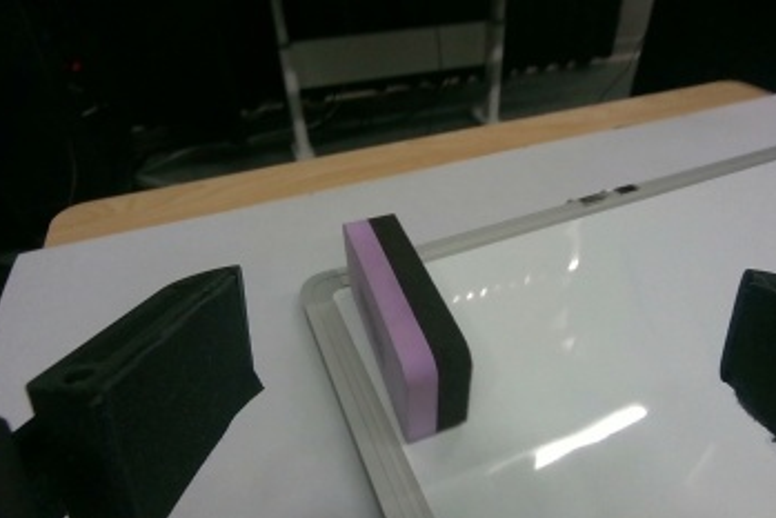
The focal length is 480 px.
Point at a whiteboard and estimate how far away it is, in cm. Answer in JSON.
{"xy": [608, 441], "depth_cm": 21.1}
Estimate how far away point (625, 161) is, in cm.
42.1
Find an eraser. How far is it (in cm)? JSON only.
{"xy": [419, 343], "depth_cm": 18.5}
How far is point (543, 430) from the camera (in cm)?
21.4
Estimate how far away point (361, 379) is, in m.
0.23
